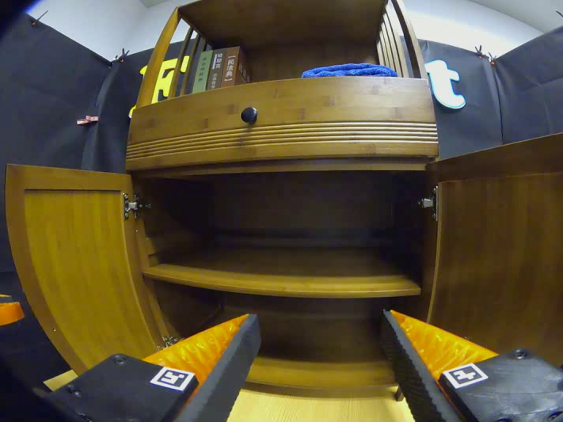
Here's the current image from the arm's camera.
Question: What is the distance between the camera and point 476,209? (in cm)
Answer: ~21.0 cm

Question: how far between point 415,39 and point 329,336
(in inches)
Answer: ~33.1 in

